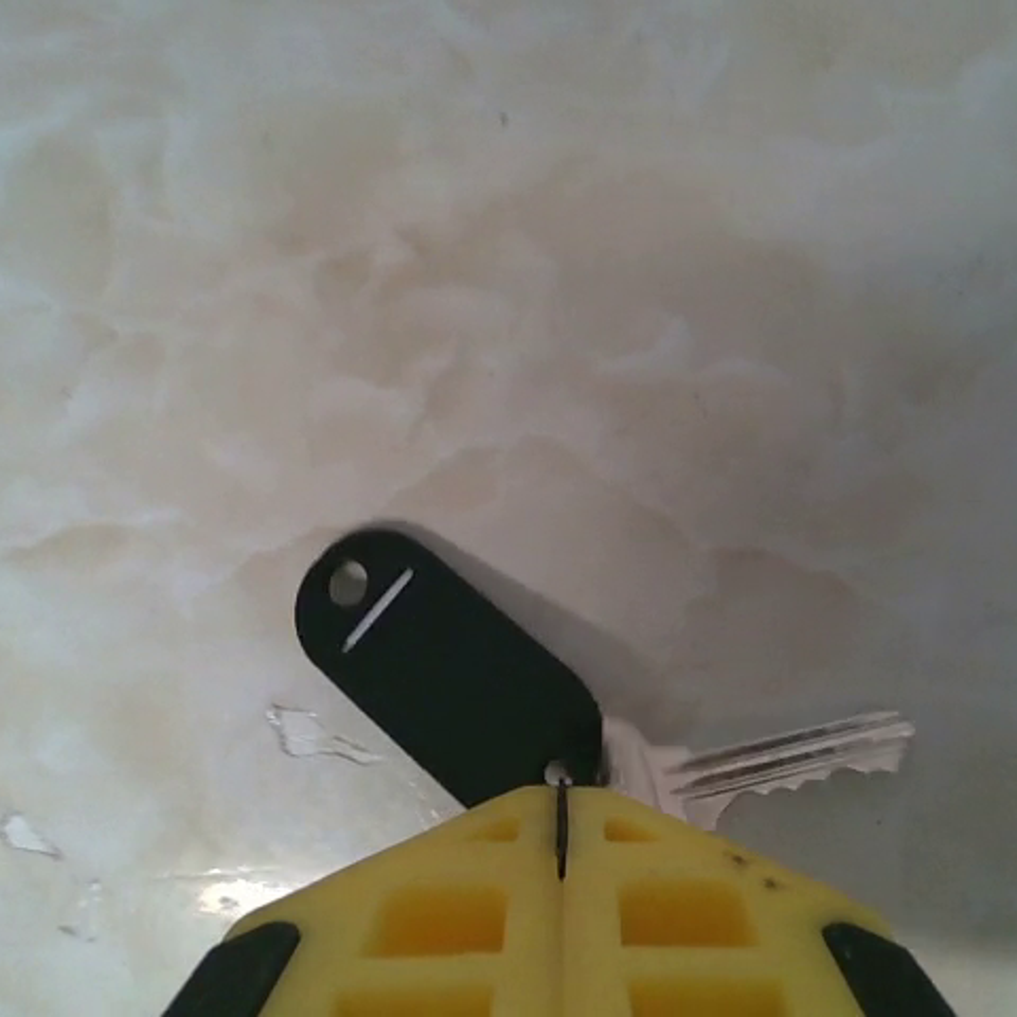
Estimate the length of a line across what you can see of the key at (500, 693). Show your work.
Physical size ≈ 7.0 cm
Edges: (297, 618), (766, 791)
Apparent size = √((766 − 297)² + (791 − 618)²) = 500 px
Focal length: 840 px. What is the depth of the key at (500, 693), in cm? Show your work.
Depth = focal length × physical size ÷ apparent size = 840 × 7.0 ÷ 500 = 11.8 cm
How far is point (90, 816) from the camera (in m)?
0.129
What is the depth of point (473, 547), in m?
0.118
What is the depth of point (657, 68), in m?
0.112
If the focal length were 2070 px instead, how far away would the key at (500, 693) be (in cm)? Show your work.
Depth = focal length × physical size ÷ apparent size = 2070 × 7.0 ÷ 500 = 29.0 cm
